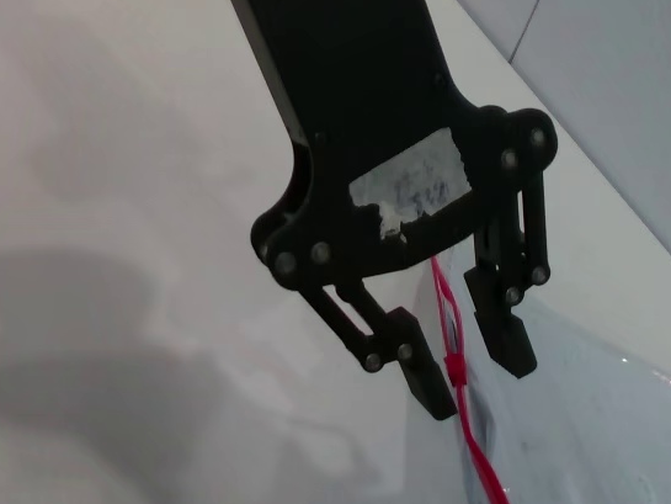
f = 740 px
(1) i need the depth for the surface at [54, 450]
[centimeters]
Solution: 31.7 cm
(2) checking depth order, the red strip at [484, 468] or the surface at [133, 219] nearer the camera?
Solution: the red strip at [484, 468]
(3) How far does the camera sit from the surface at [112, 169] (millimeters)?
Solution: 435 mm
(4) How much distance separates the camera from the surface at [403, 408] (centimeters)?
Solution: 36.7 cm
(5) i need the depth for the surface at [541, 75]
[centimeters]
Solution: 60.8 cm
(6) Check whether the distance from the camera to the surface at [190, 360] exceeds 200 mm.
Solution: yes
